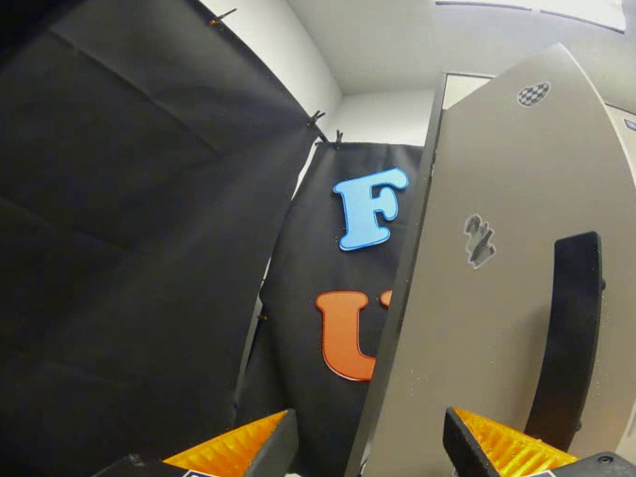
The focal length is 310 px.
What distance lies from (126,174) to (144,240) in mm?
182

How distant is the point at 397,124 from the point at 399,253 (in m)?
1.48

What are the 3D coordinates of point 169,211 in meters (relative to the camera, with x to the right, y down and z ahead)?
(-0.376, -0.087, 0.693)

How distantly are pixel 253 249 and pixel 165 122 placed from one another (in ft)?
1.73

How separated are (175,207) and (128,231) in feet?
0.48

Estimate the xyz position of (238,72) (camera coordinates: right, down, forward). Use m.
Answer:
(-0.273, -0.596, 0.792)

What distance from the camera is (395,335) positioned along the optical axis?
1.010ft

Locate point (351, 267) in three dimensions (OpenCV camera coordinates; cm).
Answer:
(10.5, 10.2, 93.2)

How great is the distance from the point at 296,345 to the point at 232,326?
0.21 meters

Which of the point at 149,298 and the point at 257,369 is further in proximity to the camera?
the point at 257,369

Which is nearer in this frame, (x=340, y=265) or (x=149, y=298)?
(x=149, y=298)

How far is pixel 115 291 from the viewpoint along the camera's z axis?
56.4cm

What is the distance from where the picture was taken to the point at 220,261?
834 millimetres

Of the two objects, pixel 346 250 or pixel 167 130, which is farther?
pixel 346 250

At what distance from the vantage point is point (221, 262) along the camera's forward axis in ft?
2.76

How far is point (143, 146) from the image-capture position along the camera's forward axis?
0.60 m

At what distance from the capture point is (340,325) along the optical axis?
2.766 feet

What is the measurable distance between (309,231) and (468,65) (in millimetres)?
1874

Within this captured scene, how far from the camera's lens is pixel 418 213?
14.49 inches

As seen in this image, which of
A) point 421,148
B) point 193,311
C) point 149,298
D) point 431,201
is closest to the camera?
point 431,201

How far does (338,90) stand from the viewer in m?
2.29

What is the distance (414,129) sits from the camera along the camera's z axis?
1.90 metres

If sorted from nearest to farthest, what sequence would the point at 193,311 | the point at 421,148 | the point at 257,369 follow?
the point at 193,311
the point at 257,369
the point at 421,148
